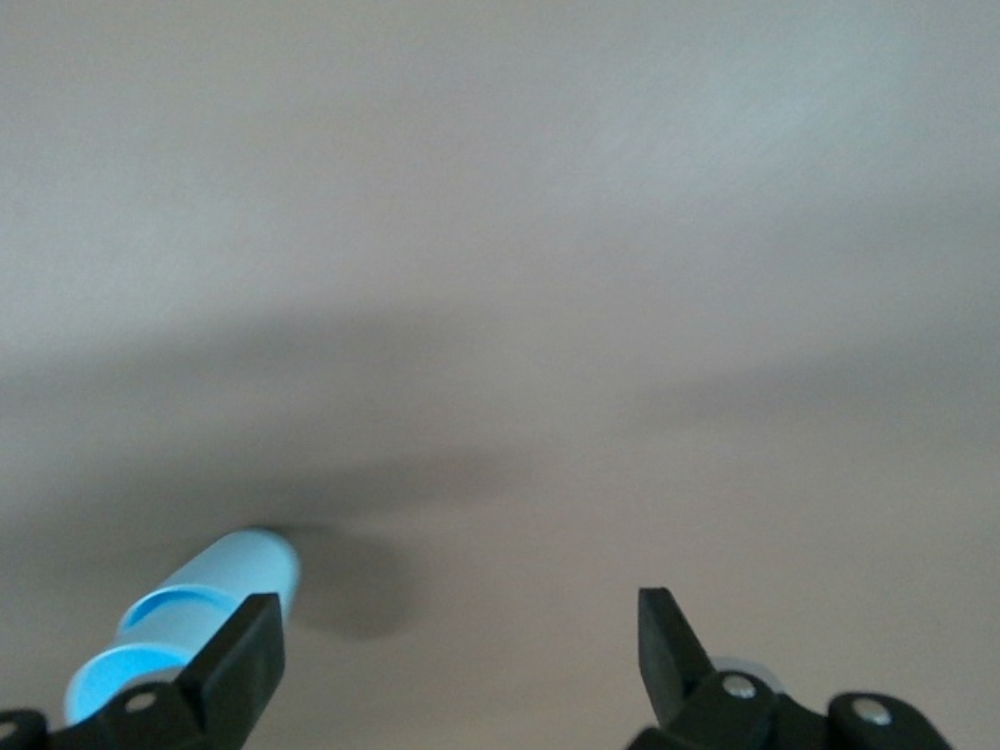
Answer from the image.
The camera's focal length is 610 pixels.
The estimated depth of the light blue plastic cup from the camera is 261 mm.
